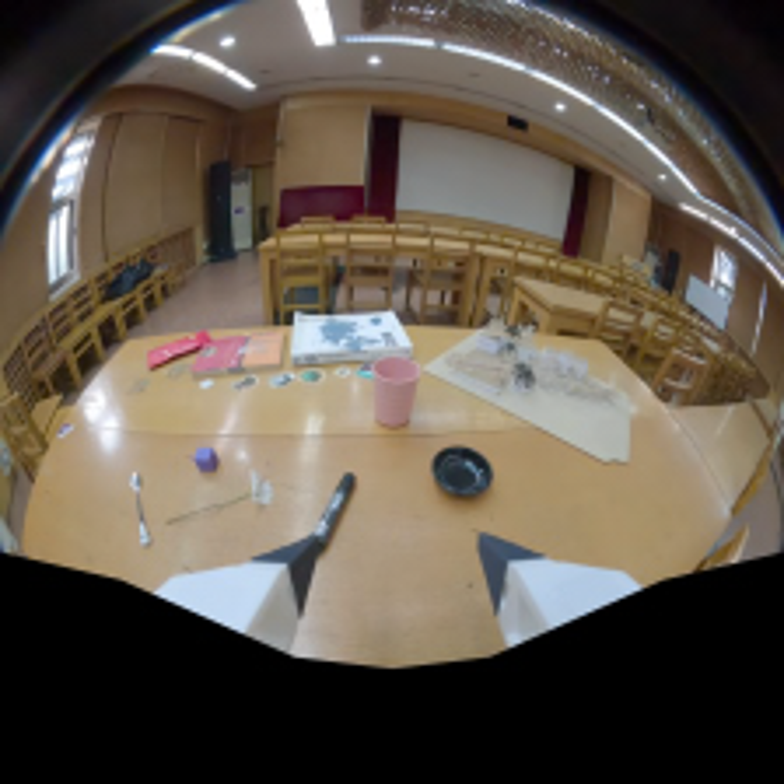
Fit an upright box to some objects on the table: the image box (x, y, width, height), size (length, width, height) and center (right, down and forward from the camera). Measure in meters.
1. purple cube: [196, 448, 21, 24], [0.036, 0.025, 0.025], [-0.297, 0.112, 0.417] m
2. black bowl: [430, 448, 64, 49], [0.088, 0.082, 0.023], [0.106, 0.127, 0.450] m

